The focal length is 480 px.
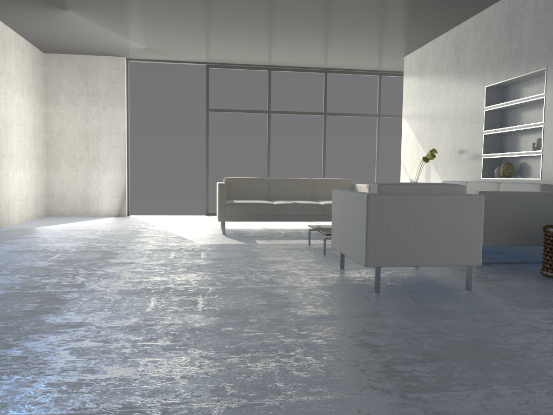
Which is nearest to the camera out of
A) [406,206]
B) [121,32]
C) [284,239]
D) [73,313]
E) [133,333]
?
[133,333]

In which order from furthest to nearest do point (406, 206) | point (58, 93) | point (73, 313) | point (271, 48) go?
point (58, 93) > point (271, 48) > point (406, 206) > point (73, 313)

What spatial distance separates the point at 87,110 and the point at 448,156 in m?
5.37

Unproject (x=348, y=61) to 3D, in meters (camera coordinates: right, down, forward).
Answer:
(1.13, -2.31, 7.56)

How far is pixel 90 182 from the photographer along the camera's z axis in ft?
24.7

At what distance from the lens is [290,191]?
6.19 m

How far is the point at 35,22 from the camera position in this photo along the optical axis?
19.0 ft

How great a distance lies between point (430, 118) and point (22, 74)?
5.52 metres

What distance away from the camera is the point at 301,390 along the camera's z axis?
1555mm

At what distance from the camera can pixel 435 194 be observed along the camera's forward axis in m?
2.88

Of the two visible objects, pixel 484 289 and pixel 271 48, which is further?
pixel 271 48

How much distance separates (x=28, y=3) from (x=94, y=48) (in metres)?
1.83

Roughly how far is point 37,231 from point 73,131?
2.40 metres

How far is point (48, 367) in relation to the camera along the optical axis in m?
1.71

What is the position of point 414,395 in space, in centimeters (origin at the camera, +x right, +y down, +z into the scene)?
(44, 60, 154)

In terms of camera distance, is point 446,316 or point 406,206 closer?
point 446,316

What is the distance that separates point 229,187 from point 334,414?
189 inches

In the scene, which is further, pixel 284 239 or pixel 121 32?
pixel 121 32

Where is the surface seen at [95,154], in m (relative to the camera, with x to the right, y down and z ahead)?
(-2.84, -0.84, 7.52)

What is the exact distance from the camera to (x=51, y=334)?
206cm

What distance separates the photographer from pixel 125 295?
272 centimetres

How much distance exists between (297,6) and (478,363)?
434 centimetres

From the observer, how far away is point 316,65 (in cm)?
789
